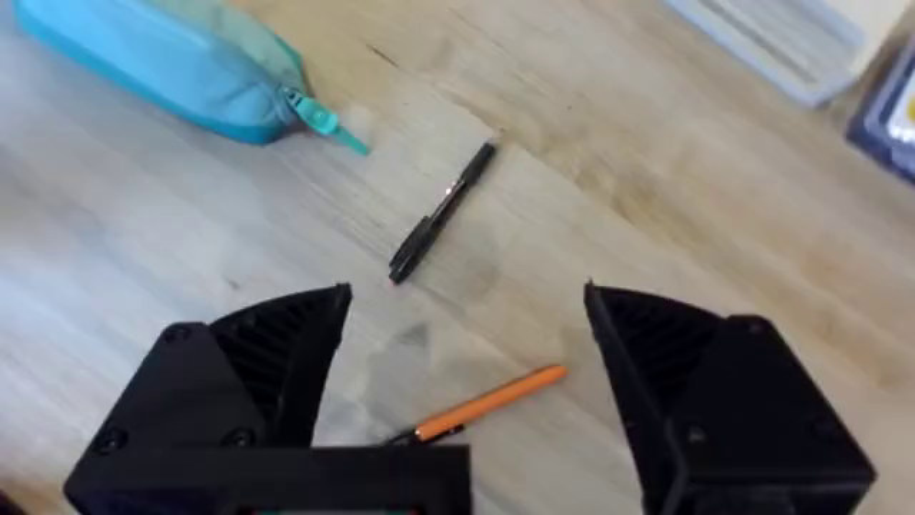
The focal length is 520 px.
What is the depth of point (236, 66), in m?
0.330
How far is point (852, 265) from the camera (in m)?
0.407
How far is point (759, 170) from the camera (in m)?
0.416
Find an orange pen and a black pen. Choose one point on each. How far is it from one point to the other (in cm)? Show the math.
Orange pen: pixel (486, 405), depth ≈ 37.0 cm
Black pen: pixel (445, 213), depth ≈ 39.2 cm
Offset across the image ≈ 14.0 cm
Depth offset = 39.2 - 37.0 = 2.2 cm
Straight-line distance = sqrt(offset across the image^2 + depth offset^2) = sqrt(14.0^2 + 2.2^2) = 14.2 cm
